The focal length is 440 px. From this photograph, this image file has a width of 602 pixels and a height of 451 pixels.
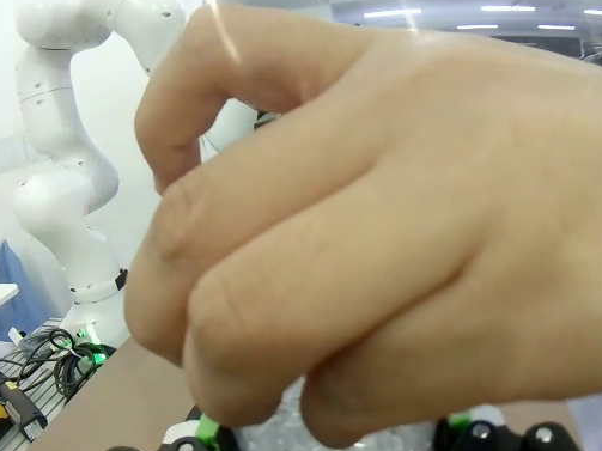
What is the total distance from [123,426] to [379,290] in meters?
0.467

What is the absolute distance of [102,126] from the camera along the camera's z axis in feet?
5.913

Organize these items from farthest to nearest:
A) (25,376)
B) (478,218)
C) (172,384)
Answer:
(25,376) → (172,384) → (478,218)

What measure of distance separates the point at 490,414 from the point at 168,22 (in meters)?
0.683

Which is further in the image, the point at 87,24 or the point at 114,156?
the point at 114,156

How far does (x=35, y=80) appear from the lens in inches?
25.43

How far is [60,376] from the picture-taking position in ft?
2.323

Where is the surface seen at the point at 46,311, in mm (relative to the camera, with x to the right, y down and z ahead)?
(-1479, 486, 2203)

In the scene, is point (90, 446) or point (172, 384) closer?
point (90, 446)

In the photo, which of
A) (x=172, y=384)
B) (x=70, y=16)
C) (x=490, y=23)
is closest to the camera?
(x=172, y=384)

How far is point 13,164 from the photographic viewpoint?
82.10 inches

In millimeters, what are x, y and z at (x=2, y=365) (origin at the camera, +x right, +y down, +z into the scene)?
(-659, 302, 771)

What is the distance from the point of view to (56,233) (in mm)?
693

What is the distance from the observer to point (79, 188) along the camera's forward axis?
2.384ft

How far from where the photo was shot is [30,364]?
0.750 meters

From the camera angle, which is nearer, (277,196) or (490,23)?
(277,196)

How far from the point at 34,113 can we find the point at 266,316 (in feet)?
2.602

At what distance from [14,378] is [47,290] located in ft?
6.023

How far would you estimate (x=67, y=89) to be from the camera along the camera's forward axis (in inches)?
27.48

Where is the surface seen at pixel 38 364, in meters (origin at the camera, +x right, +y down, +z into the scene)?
(-0.526, 0.274, 0.736)

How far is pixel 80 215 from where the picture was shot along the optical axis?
2.391 feet

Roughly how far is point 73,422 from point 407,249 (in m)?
0.523

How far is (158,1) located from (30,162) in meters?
1.936
